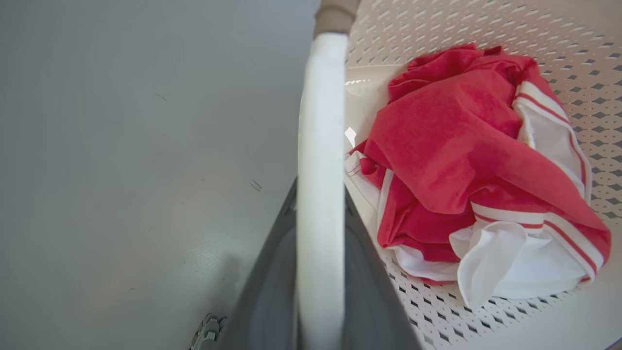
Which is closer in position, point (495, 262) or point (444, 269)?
point (495, 262)

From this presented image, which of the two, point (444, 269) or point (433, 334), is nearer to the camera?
point (433, 334)

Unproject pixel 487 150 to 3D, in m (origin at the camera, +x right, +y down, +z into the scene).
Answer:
(0.110, -0.010, 0.146)

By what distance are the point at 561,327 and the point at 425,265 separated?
0.277 feet

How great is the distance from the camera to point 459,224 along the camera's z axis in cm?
17.7

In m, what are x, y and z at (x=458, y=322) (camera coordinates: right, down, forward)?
(0.094, 0.099, 0.146)

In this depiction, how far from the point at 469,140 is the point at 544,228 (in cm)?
8.6

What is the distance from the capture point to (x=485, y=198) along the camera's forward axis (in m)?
0.164

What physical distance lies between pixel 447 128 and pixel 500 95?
0.051 meters

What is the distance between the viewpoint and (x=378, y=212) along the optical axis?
19.0 cm

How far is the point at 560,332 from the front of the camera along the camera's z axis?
13.1cm

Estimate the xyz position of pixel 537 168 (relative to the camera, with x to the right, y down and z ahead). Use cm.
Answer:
(13.9, 0.1, 14.0)

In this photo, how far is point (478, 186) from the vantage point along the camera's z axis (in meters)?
0.163

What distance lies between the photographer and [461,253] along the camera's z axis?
0.167m

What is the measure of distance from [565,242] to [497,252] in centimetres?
6.1

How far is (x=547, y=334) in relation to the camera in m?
0.132

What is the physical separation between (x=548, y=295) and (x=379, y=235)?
11.9 centimetres

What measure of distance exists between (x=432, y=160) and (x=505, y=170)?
4.7cm

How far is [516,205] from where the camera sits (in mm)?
155

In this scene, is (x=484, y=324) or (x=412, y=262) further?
(x=412, y=262)

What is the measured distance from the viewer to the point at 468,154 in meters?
0.152
